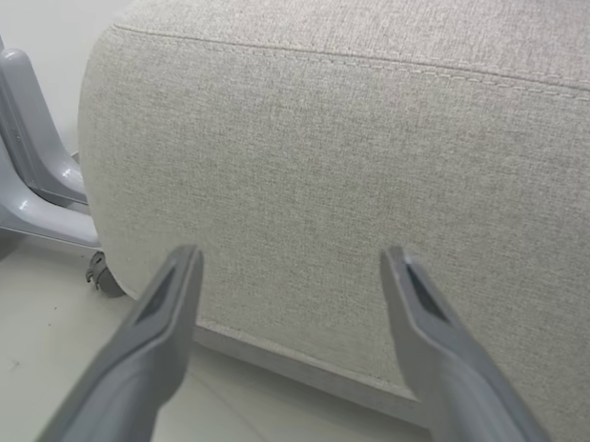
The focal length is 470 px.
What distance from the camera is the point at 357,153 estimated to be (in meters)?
0.239

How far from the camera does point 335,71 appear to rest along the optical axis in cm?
24.0

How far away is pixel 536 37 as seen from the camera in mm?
218

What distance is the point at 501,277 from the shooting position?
23.5 centimetres

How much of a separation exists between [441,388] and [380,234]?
7.33 inches

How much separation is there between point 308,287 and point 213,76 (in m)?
0.139

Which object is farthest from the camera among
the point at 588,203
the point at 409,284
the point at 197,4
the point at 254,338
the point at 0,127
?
the point at 0,127

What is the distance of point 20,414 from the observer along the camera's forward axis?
439 mm

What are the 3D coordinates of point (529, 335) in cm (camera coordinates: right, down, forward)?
(12.6, 6.2, 24.6)

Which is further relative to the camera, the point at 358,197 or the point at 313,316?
the point at 313,316

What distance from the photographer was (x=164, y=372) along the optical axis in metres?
0.082

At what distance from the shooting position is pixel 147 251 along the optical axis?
0.346 m

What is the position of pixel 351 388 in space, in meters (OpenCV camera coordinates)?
(0.044, 0.129, 0.356)

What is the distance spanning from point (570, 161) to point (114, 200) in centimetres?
28.7

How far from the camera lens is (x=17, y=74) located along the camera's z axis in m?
0.543

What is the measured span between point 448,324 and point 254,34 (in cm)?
22.9

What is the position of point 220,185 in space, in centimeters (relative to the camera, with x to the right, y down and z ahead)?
(-4.4, -2.2, 28.0)

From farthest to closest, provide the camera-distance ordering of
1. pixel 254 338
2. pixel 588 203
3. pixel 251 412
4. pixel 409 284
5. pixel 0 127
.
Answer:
1. pixel 0 127
2. pixel 251 412
3. pixel 254 338
4. pixel 588 203
5. pixel 409 284

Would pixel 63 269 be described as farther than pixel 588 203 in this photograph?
Yes

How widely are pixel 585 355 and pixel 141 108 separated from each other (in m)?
0.289

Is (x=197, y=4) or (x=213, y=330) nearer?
(x=197, y=4)

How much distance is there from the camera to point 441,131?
0.221 metres

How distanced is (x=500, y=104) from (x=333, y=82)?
0.082 metres
